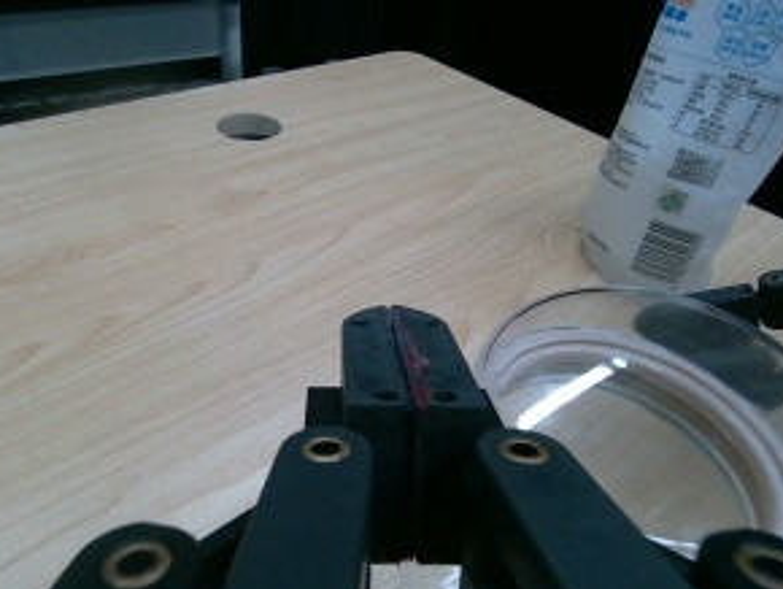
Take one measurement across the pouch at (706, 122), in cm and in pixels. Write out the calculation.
True size ~ 7.1 cm
Opposite edges: (635, 84), (775, 160)
Size in pixels = sqrt((775 - 635)**2 + (160 - 84)**2) = 159 px
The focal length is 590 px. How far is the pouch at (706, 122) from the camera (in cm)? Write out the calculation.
Distance = focal length * true size / size in pixels = 590 * 7.1 / 159 = 26.3 cm
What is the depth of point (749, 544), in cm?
5.5
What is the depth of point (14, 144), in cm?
39.8
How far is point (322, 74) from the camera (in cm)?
53.7
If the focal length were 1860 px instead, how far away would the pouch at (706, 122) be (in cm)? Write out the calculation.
Distance = focal length * true size / size in pixels = 1860 * 7.1 / 159 = 83.1 cm
